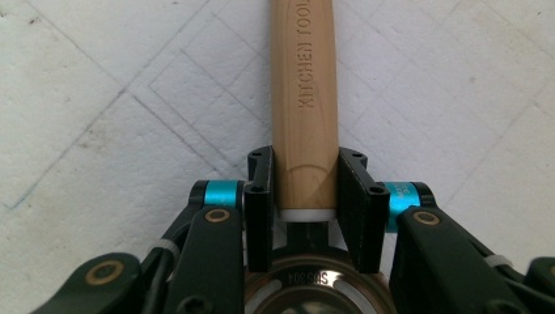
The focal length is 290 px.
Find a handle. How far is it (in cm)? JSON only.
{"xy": [305, 140], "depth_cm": 8.4}
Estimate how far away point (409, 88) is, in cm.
11.4
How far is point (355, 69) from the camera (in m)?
0.114
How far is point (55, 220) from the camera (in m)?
0.107
